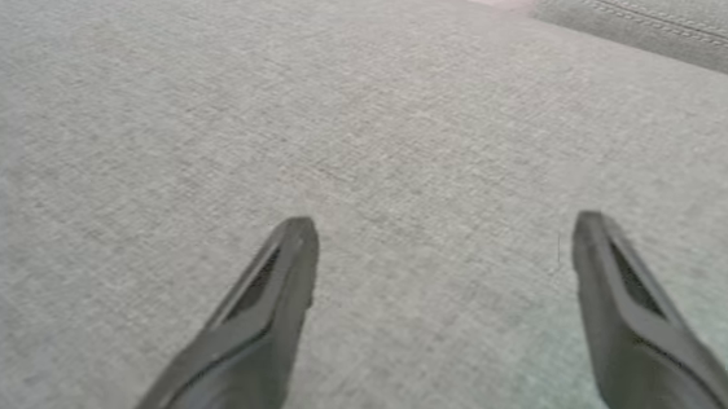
Prompt: Please tell me the depth of point (557, 188) as seen from the camera. [m]
Response: around 0.150 meters

Prompt: Please tell me the depth of point (516, 228) as seen from the camera. [m]
Response: around 0.138 meters

Prompt: Please tell me the depth of point (65, 373) as seen from the camera. [m]
Response: around 0.112 meters

Prompt: Please tell me the depth of point (318, 331) as seen from the camera. [m]
Response: around 0.116 meters

Prompt: Please tell me the depth of point (33, 309) as seen from the camera. [m]
Response: around 0.123 meters

Prompt: Please tell me the depth of point (323, 277) as seen from the camera. [m]
Response: around 0.127 meters

Prompt: Estimate the camera's range to point (131, 344). [m]
Response: around 0.116 meters

